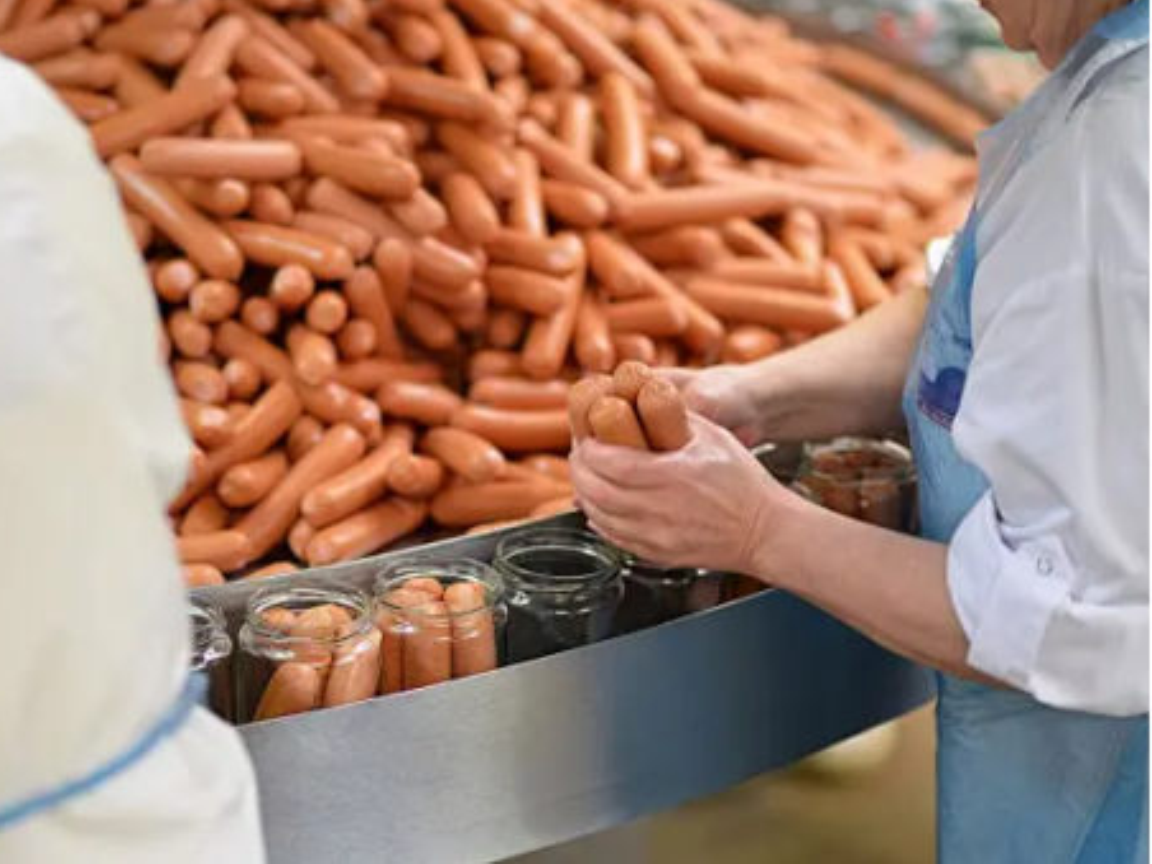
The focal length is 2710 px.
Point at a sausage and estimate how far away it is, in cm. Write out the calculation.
Position in the image: (702, 207)
Endpoints: (618, 215), (788, 197)
Span in the image = sqrt((788 - 618)^2 + (215 - 197)^2) = 171 px
Real span ≈ 14.4 cm
Depth = focal length * real span / span in the image = 2710 * 14.4 / 171 = 228.2 cm
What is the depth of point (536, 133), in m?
2.283
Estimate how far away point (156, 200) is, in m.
2.099
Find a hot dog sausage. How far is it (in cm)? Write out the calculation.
Position in the image: (516, 429)
Endpoints: (452, 419), (569, 434)
Span in the image = sqrt((569 - 452)^2 + (434 - 419)^2) = 118 px
Real span ≈ 9.1 cm
Depth = focal length * real span / span in the image = 2710 * 9.1 / 118 = 209.0 cm
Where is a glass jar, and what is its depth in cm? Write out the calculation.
Position in the image: (307, 651)
Endpoints: (235, 699), (370, 612)
Span in the image = sqrt((370 - 235)^2 + (699 - 612)^2) = 161 px
Real span ≈ 10.4 cm
Depth = focal length * real span / span in the image = 2710 * 10.4 / 161 = 175.1 cm
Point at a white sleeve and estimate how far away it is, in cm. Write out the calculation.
Position in the image: (1064, 434)
Endpoints: (1053, 704), (1099, 113)
Span in the image = sqrt((1099 - 1053)^2 + (704 - 113)^2) = 593 px
Real span ≈ 32.2 cm
Depth = focal length * real span / span in the image = 2710 * 32.2 / 593 = 147.2 cm
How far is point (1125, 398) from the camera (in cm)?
143.5
